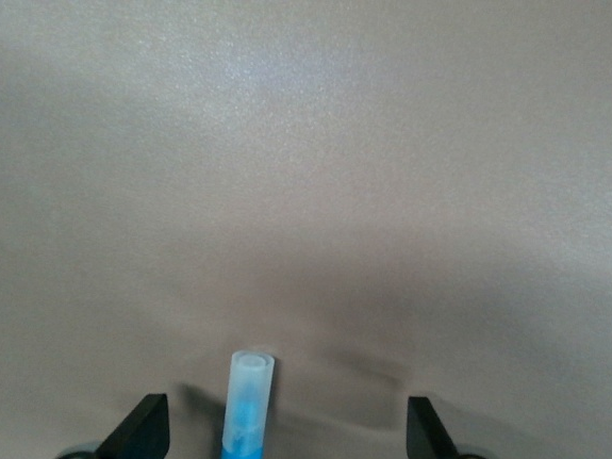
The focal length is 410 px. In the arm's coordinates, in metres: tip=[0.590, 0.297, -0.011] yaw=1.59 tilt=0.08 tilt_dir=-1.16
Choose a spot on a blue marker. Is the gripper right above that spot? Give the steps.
Blue marker: at (251, 367)
Spot straight below the gripper: (292, 407)
Gap right in the picture: about -0.014 m
Gap up in the picture: about 0.022 m
Picture right, in the arm's axes = (cos(yaw), sin(yaw)) = (cos(1.59), sin(1.59)) = (-0.019, 1.000)
Picture up, in the arm's axes = (-sin(yaw), cos(yaw)) = (-1.000, -0.019)
Move = gap right * picture right + gap up * picture up = -0.014 * (-0.019, 1.000) + 0.022 * (-1.000, -0.019) = (-0.022, -0.014) m
Target = tip + move = (0.590, 0.297) + (-0.022, -0.014) = (0.568, 0.283) m
Distance to move = sqrt((-0.022)^2 + (-0.014)^2) = 0.026 m
Lined up (within 0.02 m)? 0.026 >= 0.02, so no
